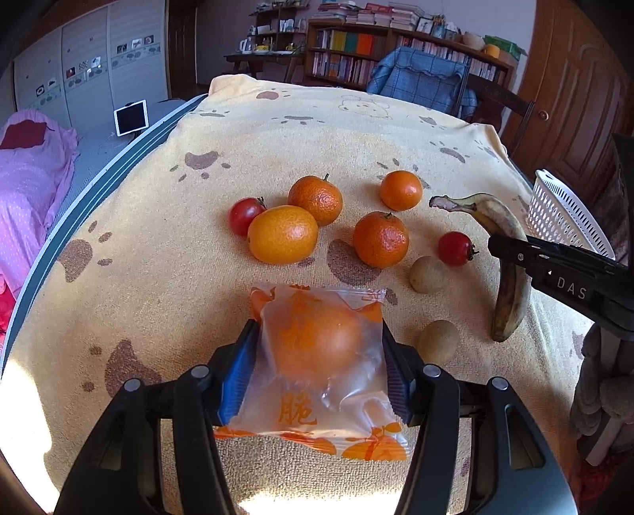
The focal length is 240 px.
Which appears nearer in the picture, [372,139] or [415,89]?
[372,139]

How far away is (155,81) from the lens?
6.876 feet

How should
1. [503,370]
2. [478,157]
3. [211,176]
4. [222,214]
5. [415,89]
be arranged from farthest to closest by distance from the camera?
[415,89] → [478,157] → [211,176] → [222,214] → [503,370]

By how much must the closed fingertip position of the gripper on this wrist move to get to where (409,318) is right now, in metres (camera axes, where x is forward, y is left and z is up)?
(0.018, -0.062, -0.003)

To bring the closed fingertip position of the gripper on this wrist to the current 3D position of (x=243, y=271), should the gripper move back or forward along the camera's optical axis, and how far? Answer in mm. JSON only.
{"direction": "forward", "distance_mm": 26}

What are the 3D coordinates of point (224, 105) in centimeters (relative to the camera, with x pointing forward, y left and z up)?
(35.6, 16.6, 28.5)

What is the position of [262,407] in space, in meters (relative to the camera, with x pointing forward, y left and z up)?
(0.075, 0.019, -0.052)

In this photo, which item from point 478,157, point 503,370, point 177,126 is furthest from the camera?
point 478,157

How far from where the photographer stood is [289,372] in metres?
0.083

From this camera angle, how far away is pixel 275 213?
5.70 inches

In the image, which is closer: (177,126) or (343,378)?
(343,378)

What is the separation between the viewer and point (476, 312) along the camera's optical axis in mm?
155

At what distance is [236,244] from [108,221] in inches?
5.22

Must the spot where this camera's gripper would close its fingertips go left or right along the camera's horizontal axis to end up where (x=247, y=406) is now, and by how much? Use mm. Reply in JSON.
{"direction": "left", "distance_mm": 24}

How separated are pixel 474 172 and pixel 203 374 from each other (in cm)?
39.4

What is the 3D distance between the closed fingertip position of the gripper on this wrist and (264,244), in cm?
5.5

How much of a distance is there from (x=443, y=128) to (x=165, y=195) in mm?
508

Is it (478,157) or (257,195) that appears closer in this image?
(257,195)

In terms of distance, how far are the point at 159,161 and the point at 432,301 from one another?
301 mm

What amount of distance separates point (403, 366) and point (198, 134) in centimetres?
33.1

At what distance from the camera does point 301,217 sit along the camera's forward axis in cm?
14.9

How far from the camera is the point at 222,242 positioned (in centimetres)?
16.9

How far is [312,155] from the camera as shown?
251 mm

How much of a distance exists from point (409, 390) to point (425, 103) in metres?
1.465

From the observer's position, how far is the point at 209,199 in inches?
7.74

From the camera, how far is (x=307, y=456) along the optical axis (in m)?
0.091

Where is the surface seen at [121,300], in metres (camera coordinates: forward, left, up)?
(0.126, 0.132, -0.026)
